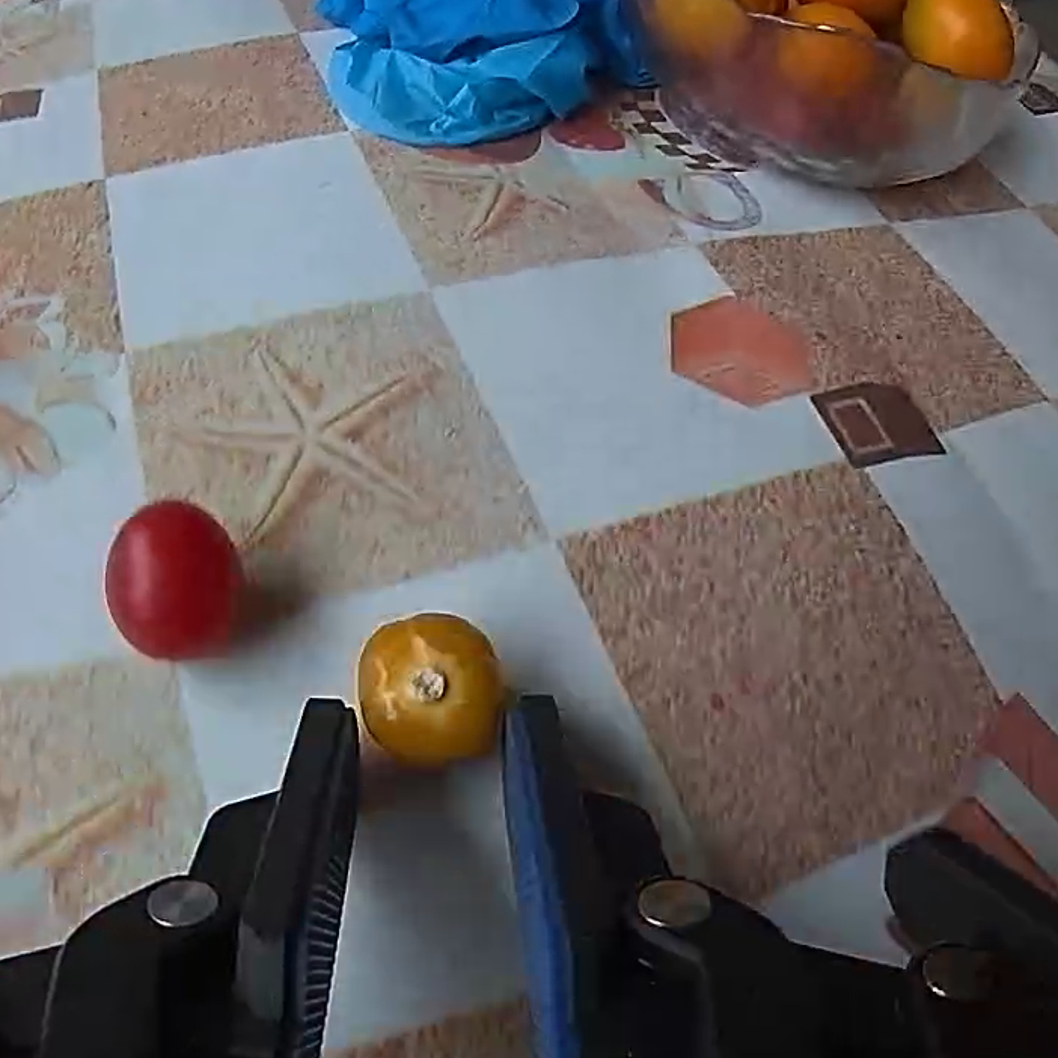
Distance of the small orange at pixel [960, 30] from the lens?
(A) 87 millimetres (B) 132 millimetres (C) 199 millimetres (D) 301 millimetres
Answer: C
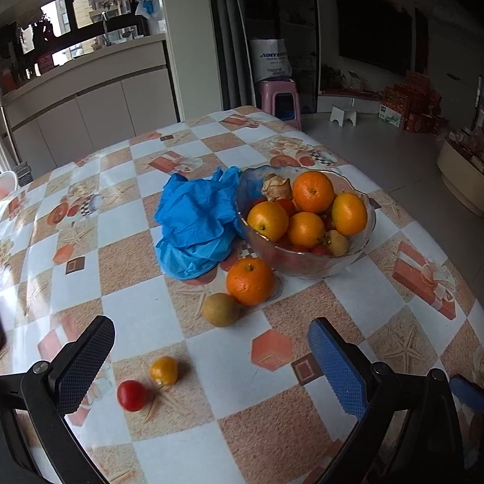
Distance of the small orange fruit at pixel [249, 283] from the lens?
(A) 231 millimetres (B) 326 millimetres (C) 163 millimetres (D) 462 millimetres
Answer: C
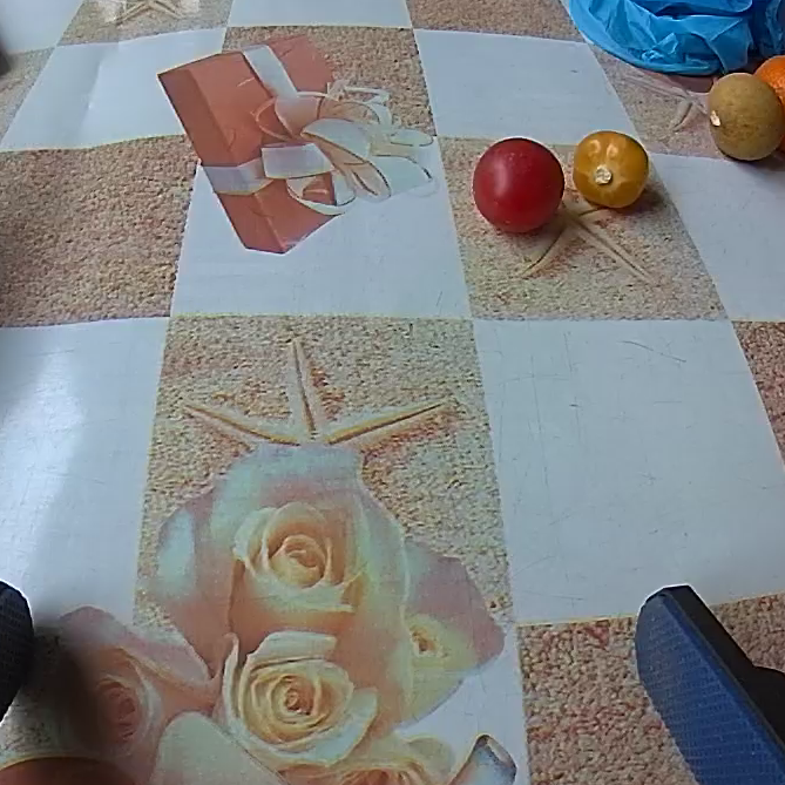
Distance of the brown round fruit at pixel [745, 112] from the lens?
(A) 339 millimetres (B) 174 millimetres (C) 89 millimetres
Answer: B
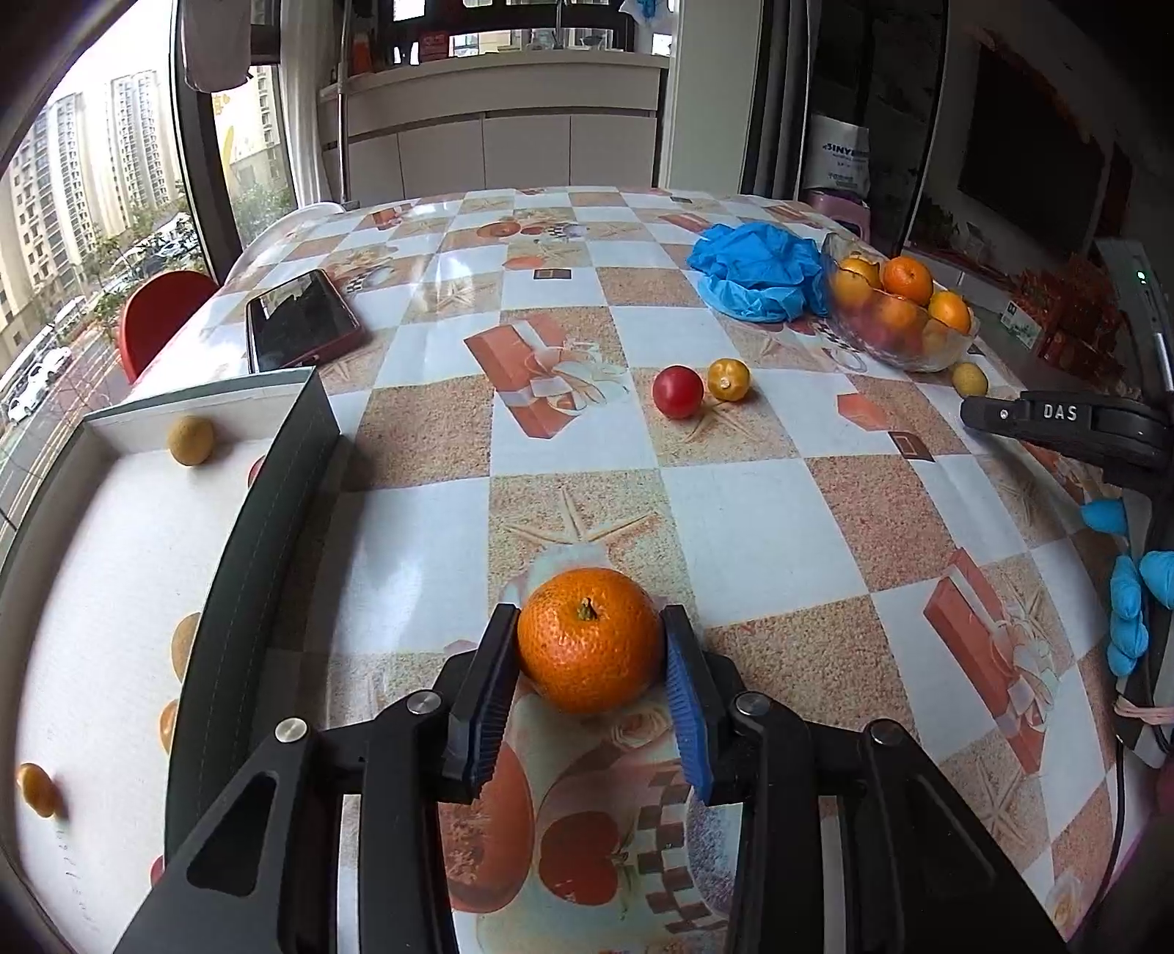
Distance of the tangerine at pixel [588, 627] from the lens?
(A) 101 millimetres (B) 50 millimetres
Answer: A
